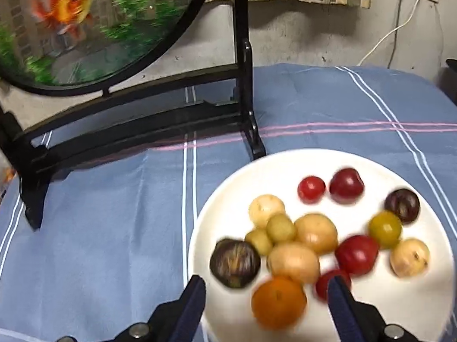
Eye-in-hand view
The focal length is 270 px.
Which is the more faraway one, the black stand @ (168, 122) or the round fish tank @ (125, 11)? The black stand
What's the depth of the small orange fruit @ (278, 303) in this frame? 19.4cm
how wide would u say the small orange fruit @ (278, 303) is 4.4cm
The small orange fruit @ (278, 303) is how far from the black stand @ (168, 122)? 26.5cm
